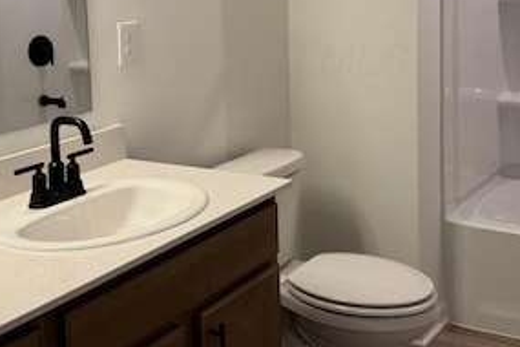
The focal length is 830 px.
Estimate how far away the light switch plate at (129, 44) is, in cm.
238.6
